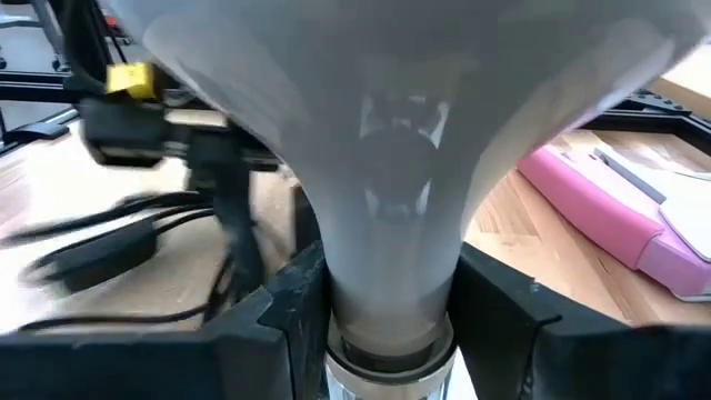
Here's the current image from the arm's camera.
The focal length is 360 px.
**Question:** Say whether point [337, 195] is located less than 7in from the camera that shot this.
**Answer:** yes

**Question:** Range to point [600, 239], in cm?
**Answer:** ~23.9cm

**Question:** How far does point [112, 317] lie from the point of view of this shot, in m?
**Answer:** ~0.197m

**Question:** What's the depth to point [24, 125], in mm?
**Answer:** ~389mm

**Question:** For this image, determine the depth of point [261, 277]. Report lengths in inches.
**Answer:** ~7.7in

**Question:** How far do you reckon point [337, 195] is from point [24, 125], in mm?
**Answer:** ~484mm

